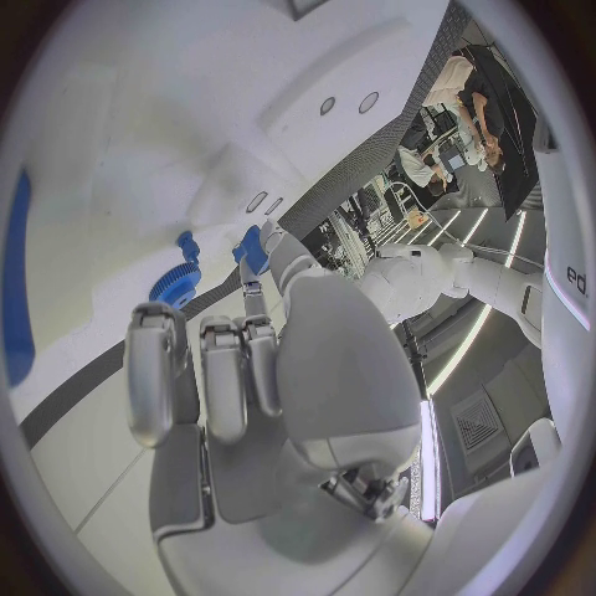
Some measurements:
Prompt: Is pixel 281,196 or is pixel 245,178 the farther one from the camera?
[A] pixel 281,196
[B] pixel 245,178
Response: A

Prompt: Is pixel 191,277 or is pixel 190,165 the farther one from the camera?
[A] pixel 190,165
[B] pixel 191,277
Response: B

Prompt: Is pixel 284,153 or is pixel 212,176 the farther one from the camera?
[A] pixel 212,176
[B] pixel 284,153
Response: B

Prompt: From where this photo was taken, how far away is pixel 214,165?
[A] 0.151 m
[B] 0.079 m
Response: B

